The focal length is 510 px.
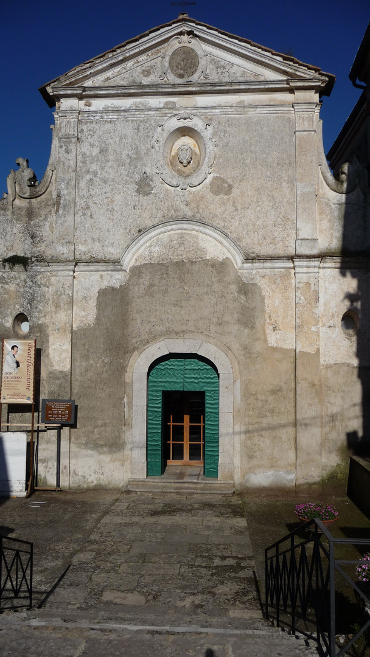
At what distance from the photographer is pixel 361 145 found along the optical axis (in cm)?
1281

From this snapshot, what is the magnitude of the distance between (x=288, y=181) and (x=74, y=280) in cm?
499

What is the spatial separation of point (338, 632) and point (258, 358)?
19.0ft

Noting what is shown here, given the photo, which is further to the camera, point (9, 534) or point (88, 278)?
point (88, 278)

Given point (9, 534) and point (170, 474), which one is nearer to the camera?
point (9, 534)

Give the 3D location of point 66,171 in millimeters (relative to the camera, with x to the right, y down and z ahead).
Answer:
(-2588, -3409, 11008)

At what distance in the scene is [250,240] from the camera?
1058cm

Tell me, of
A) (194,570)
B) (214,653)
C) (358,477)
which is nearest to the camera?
(214,653)

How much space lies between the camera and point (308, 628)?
5.39 meters

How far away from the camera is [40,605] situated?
597 cm

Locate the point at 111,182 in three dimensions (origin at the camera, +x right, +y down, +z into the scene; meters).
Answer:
(-1.60, -3.16, 10.94)

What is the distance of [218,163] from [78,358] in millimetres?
5090

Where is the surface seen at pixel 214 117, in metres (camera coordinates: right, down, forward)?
(0.63, -4.51, 10.82)

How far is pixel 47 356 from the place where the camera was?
10.8 meters

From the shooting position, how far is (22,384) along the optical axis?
1049cm

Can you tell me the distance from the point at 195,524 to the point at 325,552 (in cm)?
463

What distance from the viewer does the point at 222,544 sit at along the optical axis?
7832mm

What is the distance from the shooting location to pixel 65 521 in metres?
8.79

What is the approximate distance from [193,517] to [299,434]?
109 inches

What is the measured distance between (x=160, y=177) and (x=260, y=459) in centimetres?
628

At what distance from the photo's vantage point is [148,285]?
35.3ft

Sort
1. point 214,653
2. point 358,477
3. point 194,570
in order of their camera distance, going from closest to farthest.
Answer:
point 214,653, point 194,570, point 358,477

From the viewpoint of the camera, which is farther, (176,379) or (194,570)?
(176,379)
